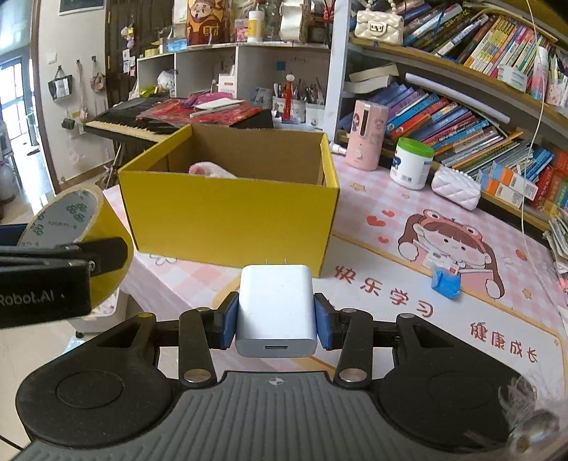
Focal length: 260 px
> depth of the pink canister at (366, 133)
A: 53.3 in
B: 34.3 in
C: 22.1 in
C
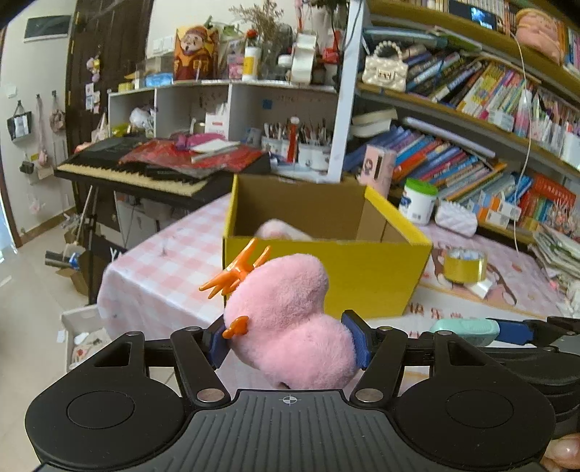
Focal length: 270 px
> depth of the yellow box at (368, 278)
A: 8.3 in
B: 12.0 in
B
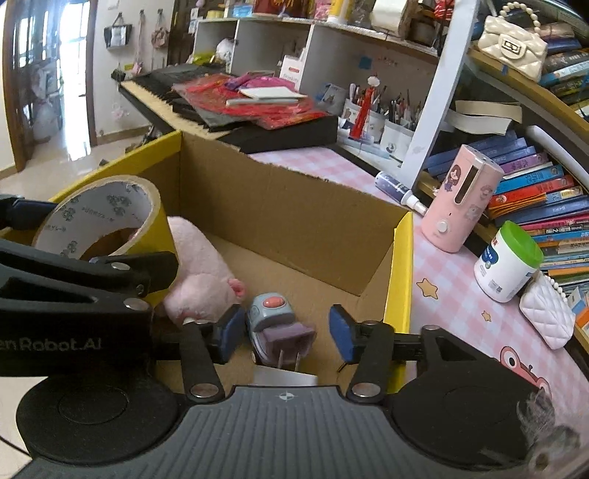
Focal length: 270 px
> depth of the tape roll at (99, 217)
A: 11.8 in
B: 1.7 in
C: 6.2 in
D: 3.3 in
C
